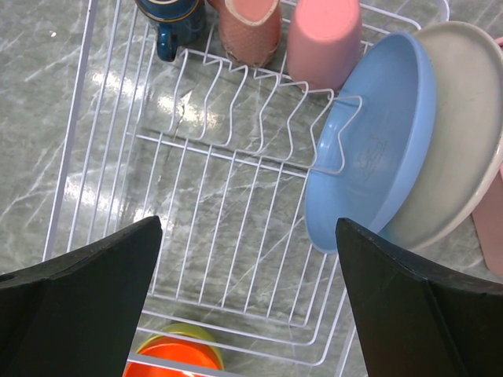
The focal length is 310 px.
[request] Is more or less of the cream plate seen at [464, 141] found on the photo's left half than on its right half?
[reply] less
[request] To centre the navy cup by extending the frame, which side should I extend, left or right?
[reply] left
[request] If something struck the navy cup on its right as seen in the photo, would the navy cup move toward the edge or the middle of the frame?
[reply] the edge
